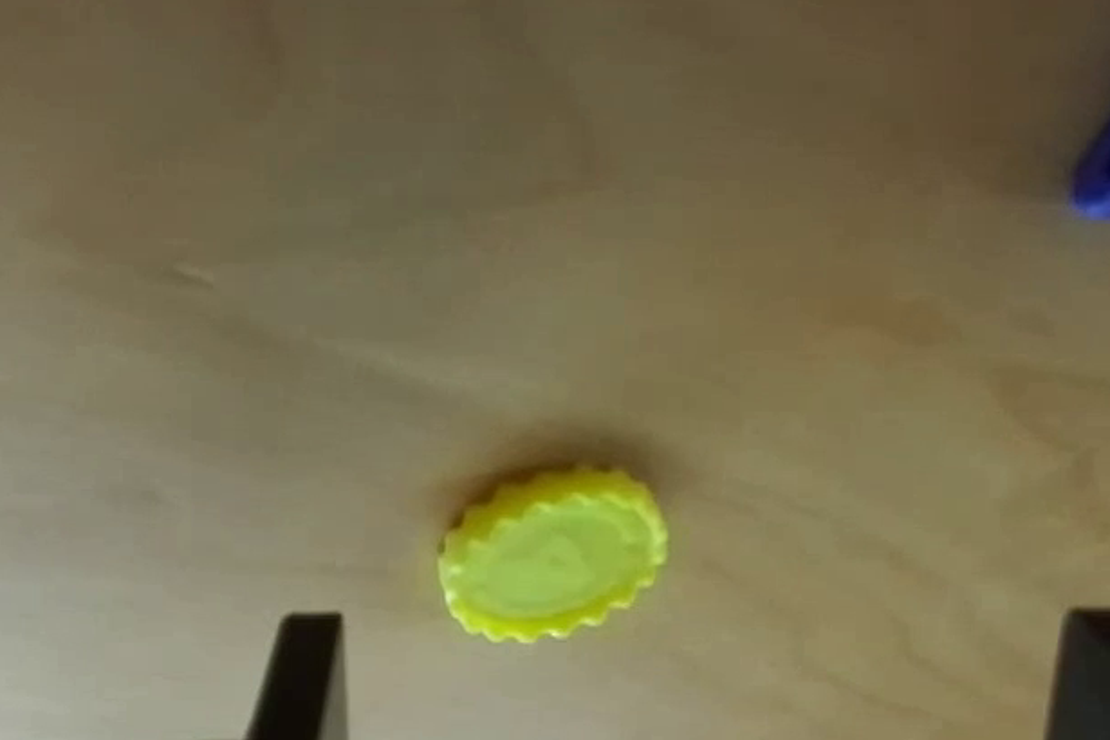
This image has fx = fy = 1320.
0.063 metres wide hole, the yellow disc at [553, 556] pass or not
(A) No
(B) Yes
B
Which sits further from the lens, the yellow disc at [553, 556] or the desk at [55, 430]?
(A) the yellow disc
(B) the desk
A
